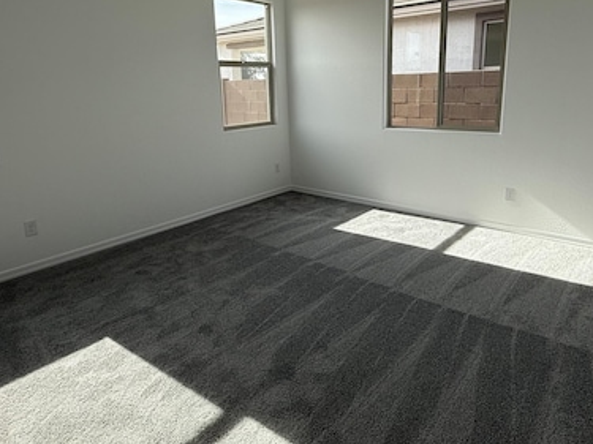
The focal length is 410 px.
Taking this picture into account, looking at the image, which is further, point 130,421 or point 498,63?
point 498,63

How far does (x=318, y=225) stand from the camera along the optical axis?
415 cm

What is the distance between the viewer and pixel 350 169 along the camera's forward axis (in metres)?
4.75

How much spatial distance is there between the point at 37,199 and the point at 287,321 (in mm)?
2213

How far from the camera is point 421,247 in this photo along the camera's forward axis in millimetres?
3517

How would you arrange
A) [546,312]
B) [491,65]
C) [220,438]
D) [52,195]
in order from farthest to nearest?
[491,65]
[52,195]
[546,312]
[220,438]

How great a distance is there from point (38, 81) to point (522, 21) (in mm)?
3856

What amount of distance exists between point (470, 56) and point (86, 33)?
3.79m

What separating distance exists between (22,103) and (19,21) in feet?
1.92

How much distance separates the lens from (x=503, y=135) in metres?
3.51

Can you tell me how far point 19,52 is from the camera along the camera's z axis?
286 centimetres

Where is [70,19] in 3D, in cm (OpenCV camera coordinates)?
(-177, -160, 304)

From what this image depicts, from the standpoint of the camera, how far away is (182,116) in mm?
3997

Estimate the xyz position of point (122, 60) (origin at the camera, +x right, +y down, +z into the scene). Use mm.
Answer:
(-1512, -1424, 3428)

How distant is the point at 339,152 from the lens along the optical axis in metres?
4.79

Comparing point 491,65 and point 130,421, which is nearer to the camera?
point 130,421

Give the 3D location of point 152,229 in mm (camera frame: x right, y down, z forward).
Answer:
(-1390, 43, 4021)

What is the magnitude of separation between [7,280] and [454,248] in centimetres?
350

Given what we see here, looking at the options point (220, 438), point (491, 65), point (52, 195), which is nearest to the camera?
point (220, 438)

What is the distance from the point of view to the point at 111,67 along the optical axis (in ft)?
11.1

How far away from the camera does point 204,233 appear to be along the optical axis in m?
4.01

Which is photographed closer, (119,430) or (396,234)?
(119,430)

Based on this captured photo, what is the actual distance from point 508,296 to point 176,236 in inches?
111
